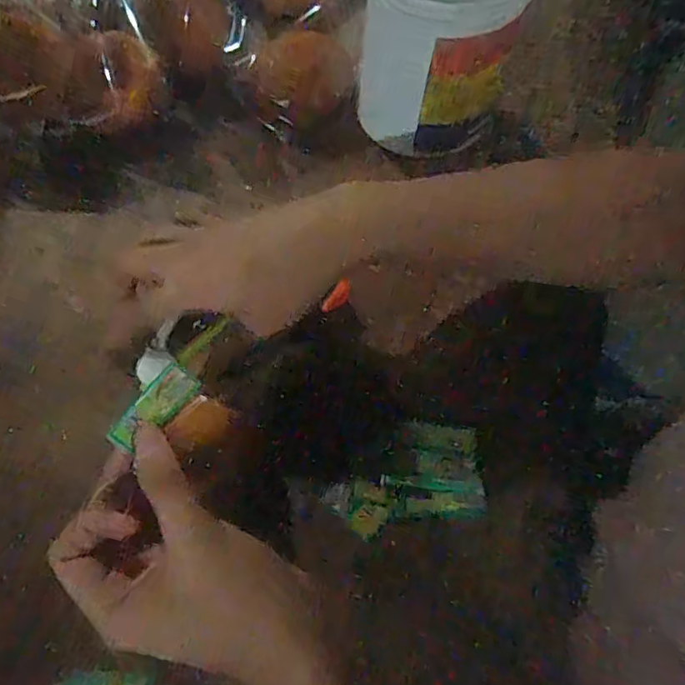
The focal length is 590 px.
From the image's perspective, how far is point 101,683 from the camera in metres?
0.280

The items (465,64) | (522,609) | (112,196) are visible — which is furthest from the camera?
(112,196)

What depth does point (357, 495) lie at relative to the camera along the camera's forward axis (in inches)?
13.96

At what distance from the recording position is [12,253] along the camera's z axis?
401mm

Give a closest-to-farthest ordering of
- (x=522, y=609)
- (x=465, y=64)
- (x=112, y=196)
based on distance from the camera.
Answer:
(x=522, y=609) < (x=465, y=64) < (x=112, y=196)

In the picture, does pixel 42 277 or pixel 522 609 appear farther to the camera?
pixel 42 277

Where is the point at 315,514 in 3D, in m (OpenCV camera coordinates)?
(-0.017, 0.102, 0.346)

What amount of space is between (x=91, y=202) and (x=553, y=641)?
1.360 feet

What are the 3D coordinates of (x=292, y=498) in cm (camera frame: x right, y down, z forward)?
(-3.1, 9.3, 34.7)

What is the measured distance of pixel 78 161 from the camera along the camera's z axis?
430mm

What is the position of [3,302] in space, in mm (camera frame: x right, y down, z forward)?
(-238, -28, 388)

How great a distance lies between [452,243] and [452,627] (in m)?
0.235

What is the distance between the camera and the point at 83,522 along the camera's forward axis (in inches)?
10.34

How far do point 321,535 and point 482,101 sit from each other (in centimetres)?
30.8

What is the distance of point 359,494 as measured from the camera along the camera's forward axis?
1.165 feet

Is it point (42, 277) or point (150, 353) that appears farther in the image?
point (42, 277)

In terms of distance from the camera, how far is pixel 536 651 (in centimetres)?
31.9

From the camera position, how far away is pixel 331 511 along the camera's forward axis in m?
0.349

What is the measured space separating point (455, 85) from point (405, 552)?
30.3cm

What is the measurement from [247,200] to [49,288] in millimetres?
160

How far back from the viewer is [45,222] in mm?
413

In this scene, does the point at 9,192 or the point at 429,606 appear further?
the point at 9,192
